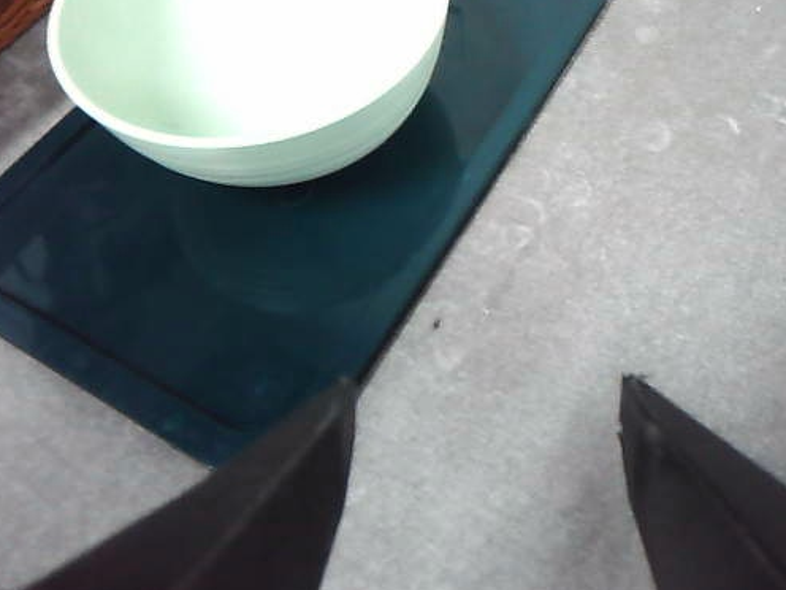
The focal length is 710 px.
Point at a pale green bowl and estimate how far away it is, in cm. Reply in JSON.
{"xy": [252, 18], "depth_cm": 29.3}
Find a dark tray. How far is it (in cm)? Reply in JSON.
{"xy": [154, 313], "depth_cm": 24.5}
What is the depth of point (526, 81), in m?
0.29
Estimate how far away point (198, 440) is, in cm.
21.8
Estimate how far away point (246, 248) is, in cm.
25.8
